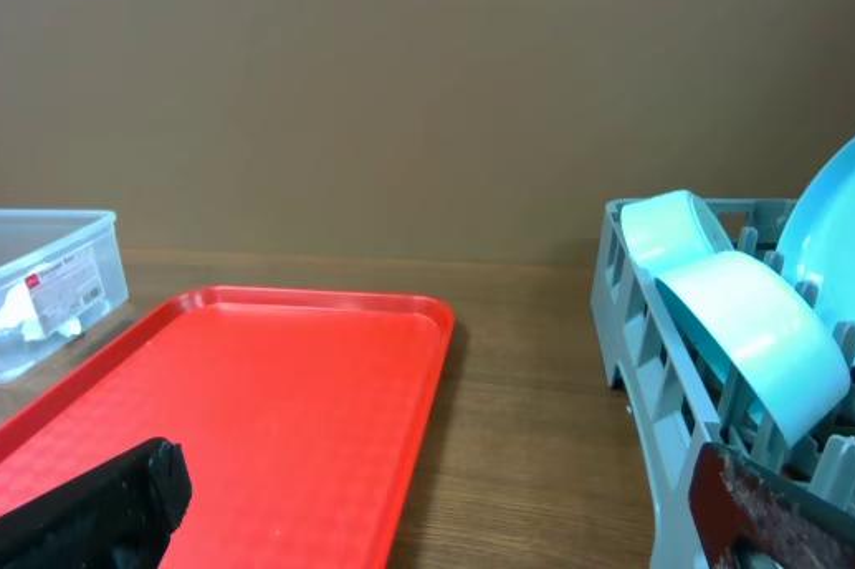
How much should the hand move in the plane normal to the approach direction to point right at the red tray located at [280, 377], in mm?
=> left: 129 mm / down: 192 mm
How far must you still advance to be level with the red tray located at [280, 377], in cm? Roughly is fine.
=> approx. 29 cm
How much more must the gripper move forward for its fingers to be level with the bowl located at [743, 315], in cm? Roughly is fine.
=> approx. 17 cm
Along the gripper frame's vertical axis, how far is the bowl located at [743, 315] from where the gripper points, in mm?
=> down: 62 mm
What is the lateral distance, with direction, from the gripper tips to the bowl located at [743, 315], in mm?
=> right: 155 mm
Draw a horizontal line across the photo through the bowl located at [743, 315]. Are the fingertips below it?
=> yes
